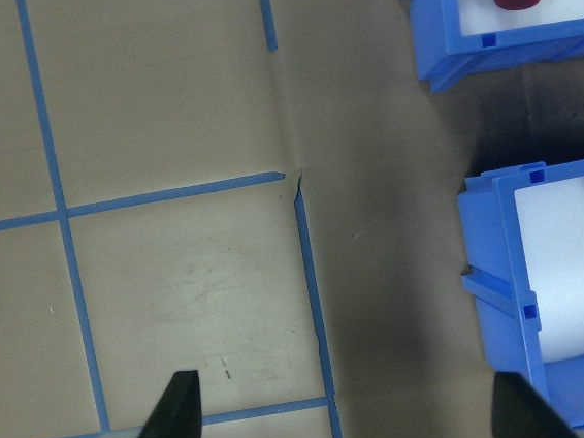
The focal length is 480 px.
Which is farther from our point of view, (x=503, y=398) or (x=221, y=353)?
(x=221, y=353)

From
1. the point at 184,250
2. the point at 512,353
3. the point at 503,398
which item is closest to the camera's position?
the point at 503,398

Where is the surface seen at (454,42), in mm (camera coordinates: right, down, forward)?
(114, -124, 337)

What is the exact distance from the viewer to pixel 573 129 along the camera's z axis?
46.0 cm

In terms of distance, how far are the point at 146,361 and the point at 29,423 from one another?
14.2 cm

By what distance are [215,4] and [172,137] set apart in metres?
0.136

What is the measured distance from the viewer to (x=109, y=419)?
0.494m

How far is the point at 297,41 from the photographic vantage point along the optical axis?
46.8 cm

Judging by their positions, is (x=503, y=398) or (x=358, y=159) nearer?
(x=503, y=398)

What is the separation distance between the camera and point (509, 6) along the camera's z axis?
0.435 metres

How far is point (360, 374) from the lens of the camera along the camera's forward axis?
0.480 m

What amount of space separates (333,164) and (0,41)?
354mm

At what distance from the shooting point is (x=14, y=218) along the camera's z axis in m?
0.488

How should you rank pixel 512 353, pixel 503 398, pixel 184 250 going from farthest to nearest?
pixel 184 250 > pixel 512 353 > pixel 503 398

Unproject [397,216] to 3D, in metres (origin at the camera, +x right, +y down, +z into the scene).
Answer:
(0.105, -0.003, 0.471)

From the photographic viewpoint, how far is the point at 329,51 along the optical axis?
0.467m

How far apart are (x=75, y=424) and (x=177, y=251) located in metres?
0.212

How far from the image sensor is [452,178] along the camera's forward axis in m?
0.467

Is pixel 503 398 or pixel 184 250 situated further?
pixel 184 250

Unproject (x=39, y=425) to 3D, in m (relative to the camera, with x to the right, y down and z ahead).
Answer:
(-0.264, 0.216, 0.497)

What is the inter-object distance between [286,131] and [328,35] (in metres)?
0.101

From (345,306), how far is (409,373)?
9.4 centimetres

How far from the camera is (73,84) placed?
1.574 feet
